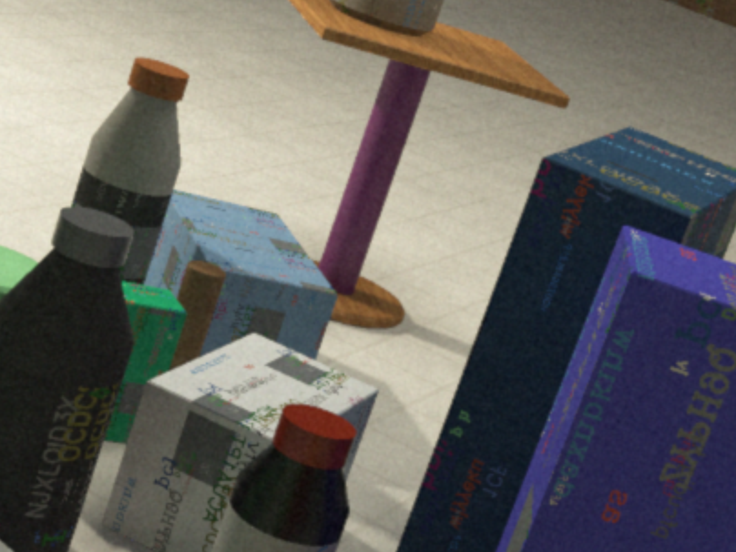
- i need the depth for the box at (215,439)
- From the viewpoint of this photo, the box at (215,439) is 821 mm away.
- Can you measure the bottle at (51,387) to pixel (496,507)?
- In the real scene, the bottle at (51,387) and pixel (496,507) are separated by 201 mm, point to point.
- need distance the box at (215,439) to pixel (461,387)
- The direct distance between the box at (215,439) and pixel (461,387) works out to 106 mm.
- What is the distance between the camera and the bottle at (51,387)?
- In this image, the depth of the bottle at (51,387) is roughly 750 mm.
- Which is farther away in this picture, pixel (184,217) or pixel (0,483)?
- Of pixel (184,217) and pixel (0,483), the one with the larger depth is pixel (184,217).
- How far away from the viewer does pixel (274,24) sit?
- Pixel (274,24) lies at roughly 2187 mm from the camera.
